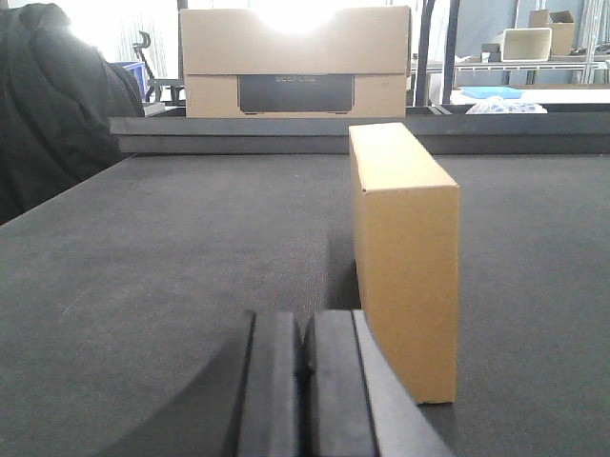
- Estimate how far from the lens the larger box at (296, 62) is.
A: 985 mm B: 531 mm C: 287 mm
- A
- will need to grip the larger box at (296, 62), how wide is it
A: 283 mm B: 180 mm C: 446 mm
- B
- wondering how long the larger box at (296, 62) is
A: 466 mm B: 665 mm C: 950 mm D: 1357 mm
- A
